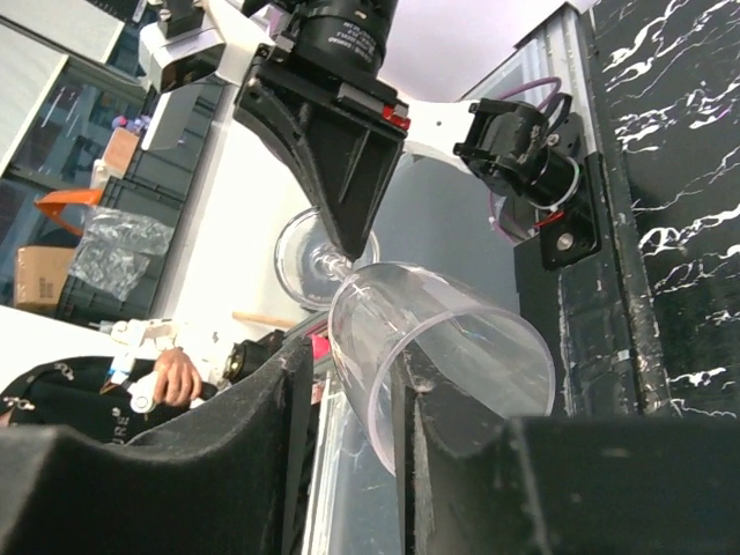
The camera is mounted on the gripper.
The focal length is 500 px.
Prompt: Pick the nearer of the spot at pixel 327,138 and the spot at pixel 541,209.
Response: spot at pixel 327,138

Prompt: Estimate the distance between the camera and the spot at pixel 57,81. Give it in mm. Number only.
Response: 2631

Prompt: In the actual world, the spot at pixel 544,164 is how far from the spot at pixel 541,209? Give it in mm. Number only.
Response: 70

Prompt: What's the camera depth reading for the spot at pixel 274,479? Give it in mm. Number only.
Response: 94

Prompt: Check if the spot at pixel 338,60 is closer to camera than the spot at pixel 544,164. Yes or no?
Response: Yes.

